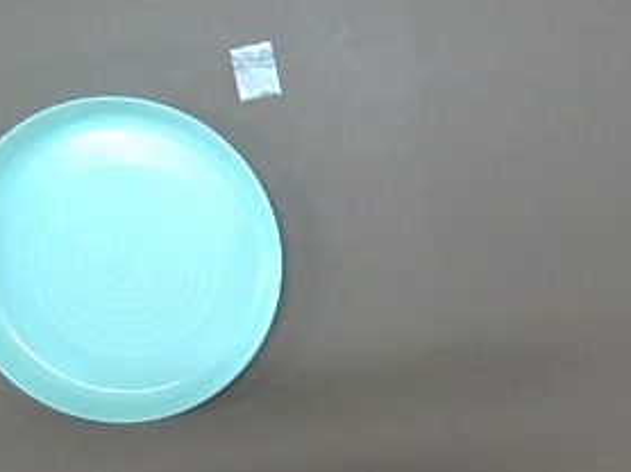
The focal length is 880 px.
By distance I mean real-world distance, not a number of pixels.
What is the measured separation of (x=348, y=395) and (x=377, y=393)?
0.059 feet

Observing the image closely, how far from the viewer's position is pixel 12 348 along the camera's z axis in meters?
0.51

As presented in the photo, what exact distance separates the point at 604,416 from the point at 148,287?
290mm

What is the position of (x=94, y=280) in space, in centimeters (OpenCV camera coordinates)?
(-12.8, 2.7, 51.7)

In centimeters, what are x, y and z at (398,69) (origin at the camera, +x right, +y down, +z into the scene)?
(4.8, -9.4, 52.1)

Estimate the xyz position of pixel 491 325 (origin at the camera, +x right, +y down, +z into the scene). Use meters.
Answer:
(0.107, 0.055, 0.529)

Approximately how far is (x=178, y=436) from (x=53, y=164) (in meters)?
0.17

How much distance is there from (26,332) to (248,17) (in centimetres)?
22.2

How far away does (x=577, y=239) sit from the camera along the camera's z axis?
1.734 feet

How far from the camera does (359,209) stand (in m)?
0.52

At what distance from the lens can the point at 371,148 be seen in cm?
52.3

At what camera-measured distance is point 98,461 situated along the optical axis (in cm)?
52.4

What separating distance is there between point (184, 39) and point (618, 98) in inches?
9.99

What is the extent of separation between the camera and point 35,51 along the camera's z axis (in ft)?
1.69

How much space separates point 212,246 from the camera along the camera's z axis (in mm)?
518

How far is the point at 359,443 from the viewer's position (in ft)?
1.74

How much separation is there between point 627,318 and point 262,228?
0.23 metres

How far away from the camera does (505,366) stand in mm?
530
